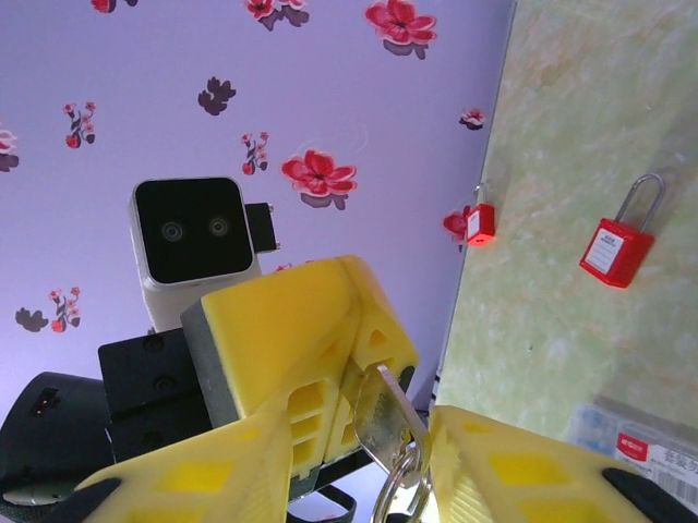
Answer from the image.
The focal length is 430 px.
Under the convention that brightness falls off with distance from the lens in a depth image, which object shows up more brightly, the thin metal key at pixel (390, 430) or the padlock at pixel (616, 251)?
the thin metal key
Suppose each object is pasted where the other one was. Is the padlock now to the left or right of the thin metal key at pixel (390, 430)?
left
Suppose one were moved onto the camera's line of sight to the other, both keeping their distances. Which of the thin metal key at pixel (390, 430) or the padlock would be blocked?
the padlock
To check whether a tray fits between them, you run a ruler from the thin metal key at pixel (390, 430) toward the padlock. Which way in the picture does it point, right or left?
right
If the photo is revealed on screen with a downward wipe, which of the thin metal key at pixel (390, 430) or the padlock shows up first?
the padlock
